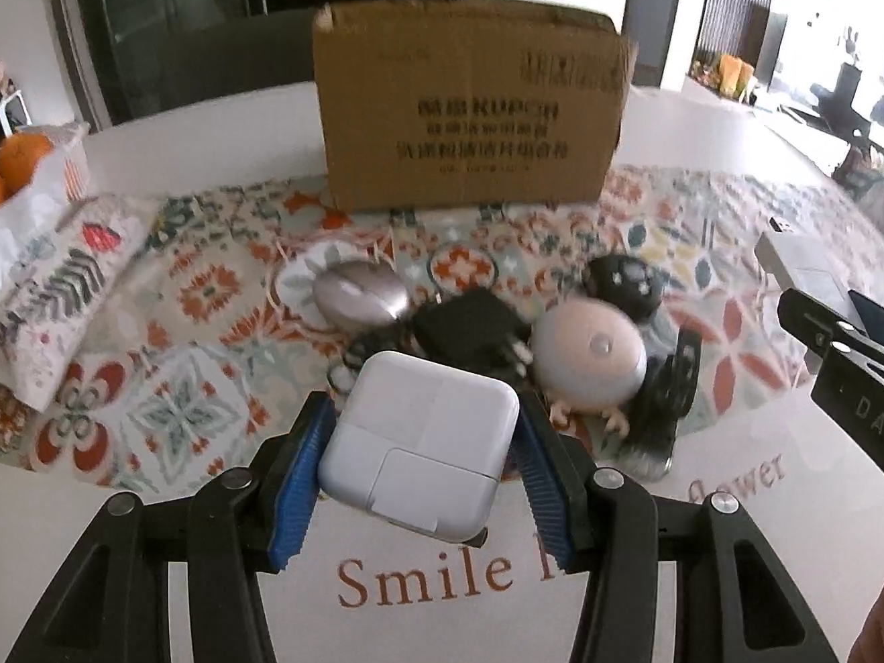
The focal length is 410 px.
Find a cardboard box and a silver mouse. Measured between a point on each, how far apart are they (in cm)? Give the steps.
Cardboard box: pixel (479, 98), depth ≈ 25.0 cm
Silver mouse: pixel (357, 296), depth ≈ 23.3 cm
Difference in the image plane ≈ 15.1 cm
Depth difference = 25.0 - 23.3 = 1.7 cm
Distance = √(difference in the image plane² + depth difference²) = √(15.1² + 1.7²) = 15.2 cm
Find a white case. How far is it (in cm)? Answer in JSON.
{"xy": [416, 453], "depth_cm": 9.1}
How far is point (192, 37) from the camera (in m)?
0.535
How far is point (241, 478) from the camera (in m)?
0.074
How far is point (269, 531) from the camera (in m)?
0.064
